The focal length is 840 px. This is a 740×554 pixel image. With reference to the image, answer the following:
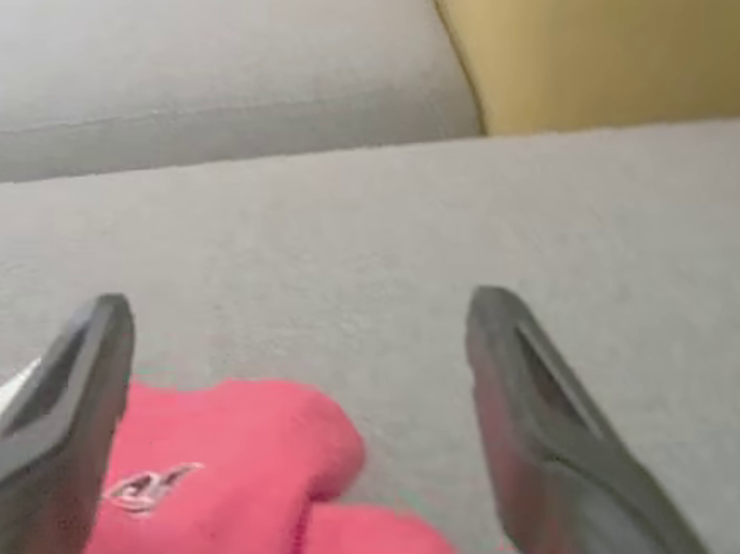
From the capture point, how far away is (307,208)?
0.386m

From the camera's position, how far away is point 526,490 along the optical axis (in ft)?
0.287

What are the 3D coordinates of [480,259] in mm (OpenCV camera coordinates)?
(44, -7, 343)

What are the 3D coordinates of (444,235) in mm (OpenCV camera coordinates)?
(31, -18, 358)

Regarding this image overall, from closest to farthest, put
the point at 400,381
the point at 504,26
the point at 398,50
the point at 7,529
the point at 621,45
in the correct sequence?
the point at 7,529
the point at 400,381
the point at 621,45
the point at 504,26
the point at 398,50

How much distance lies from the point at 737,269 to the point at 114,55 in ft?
1.601

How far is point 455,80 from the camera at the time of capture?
0.660 m

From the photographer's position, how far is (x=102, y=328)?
0.098m

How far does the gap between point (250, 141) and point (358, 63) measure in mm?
104

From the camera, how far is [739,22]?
52.4cm

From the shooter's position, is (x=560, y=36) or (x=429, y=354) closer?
(x=429, y=354)

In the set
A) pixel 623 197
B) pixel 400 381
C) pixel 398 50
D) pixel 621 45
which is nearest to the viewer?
pixel 400 381

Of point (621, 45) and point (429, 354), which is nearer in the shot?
point (429, 354)

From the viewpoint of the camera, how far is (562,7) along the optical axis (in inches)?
21.16

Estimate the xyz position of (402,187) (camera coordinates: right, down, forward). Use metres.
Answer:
(0.015, -0.043, 0.401)

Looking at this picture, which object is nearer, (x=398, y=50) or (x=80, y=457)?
(x=80, y=457)

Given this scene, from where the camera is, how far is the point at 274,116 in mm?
604

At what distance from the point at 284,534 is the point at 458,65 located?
1.841 ft

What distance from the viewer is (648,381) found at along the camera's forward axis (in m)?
0.282

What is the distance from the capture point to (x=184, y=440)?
20.9 cm

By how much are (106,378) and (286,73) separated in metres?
0.551

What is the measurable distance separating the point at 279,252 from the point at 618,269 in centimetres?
13.5
